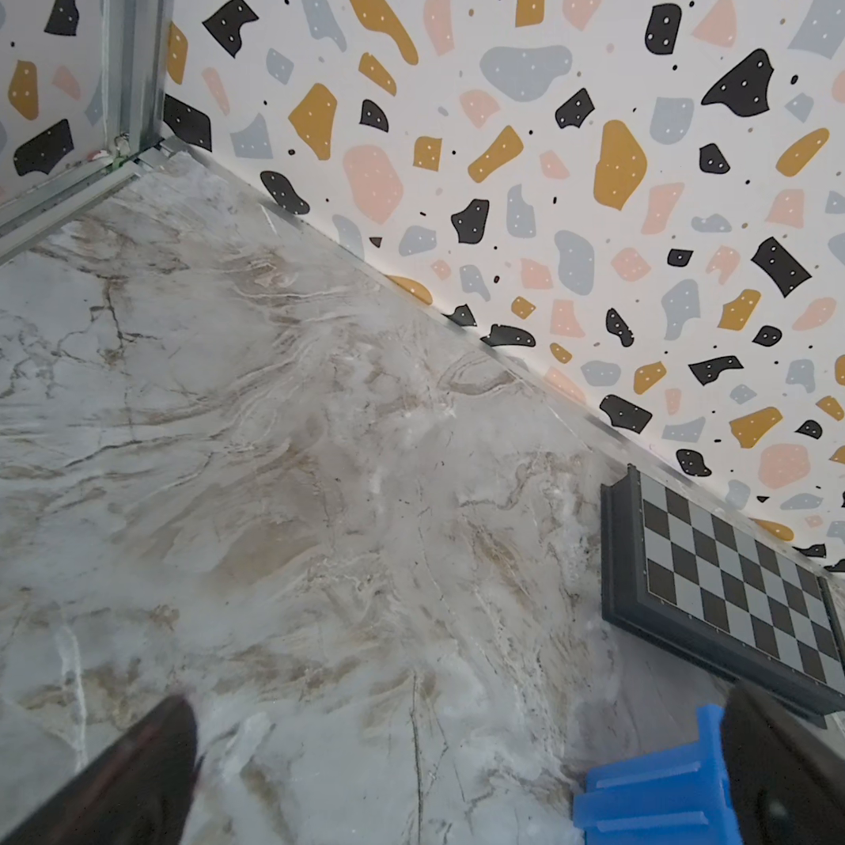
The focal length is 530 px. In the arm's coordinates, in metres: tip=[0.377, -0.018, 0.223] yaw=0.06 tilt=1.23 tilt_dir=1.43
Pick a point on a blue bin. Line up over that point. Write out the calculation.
Blue bin: at (653, 811)
Going straight down, the gripper lands at: (221, 843)
Error right in the image ≈ 0.197 m
Error up in the image ≈ 0.013 m
Image right, in the arm's axes = (cos(yaw), sin(yaw)) = (cos(0.06), sin(0.06)) = (0.998, 0.060)
Image up, in the arm's axes = (-sin(yaw), cos(yaw)) = (-0.060, 0.998)
Move = error right · image right + error up · image up = 0.197 · (0.998, 0.060) + 0.013 · (-0.060, 0.998) = (0.196, 0.025) m
Target = tip + move = (0.377, -0.018) + (0.196, 0.025) = (0.573, 0.007) m
Distance to move = √(0.196² + 0.025²) = 0.198 m
Already lined up (within 0.02 m)? 0.198 ≥ 0.02, so no
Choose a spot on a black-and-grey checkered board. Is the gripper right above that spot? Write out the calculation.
Black-and-grey checkered board: at (711, 570)
Going straight down, the gripper lands at: (221, 843)
Error right in the image ≈ 0.337 m
Error up in the image ≈ 0.175 m
Image right, in the arm's axes = (cos(yaw), sin(yaw)) = (cos(0.06), sin(0.06)) = (0.998, 0.060)
Image up, in the arm's axes = (-sin(yaw), cos(yaw)) = (-0.060, 0.998)
Move = error right · image right + error up · image up = 0.337 · (0.998, 0.060) + 0.175 · (-0.060, 0.998) = (0.326, 0.195) m
Target = tip + move = (0.377, -0.018) + (0.326, 0.195) = (0.703, 0.177) m
Distance to move = √(0.326² + 0.195²) = 0.380 m
Lined up (within 0.02 m)? 0.380 ≥ 0.02, so no
